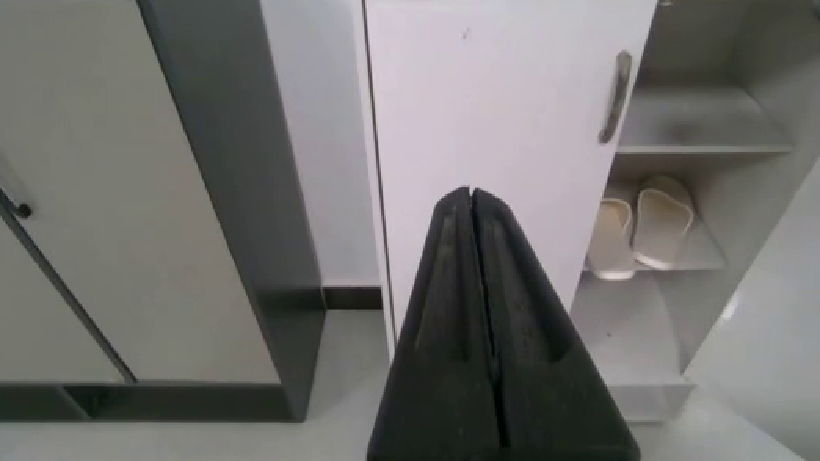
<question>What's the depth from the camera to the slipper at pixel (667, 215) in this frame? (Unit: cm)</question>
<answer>78.5 cm.</answer>
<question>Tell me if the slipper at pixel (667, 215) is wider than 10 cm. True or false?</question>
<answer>false</answer>
